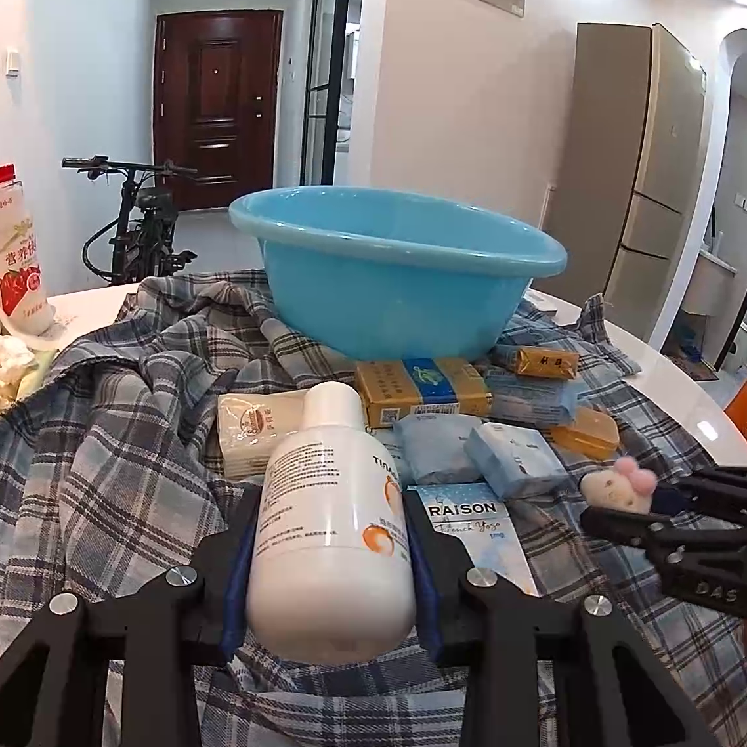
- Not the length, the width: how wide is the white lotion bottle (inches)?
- Something like 1.4 inches.
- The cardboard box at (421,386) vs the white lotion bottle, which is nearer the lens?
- That's the white lotion bottle.
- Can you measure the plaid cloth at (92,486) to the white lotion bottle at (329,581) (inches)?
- ~6.0 inches
